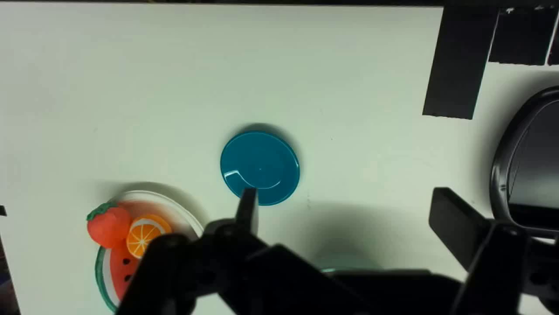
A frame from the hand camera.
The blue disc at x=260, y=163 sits 0.39 metres from the camera.
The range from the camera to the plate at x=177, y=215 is 0.44 metres.
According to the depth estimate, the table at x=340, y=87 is 0.35 metres from the camera.
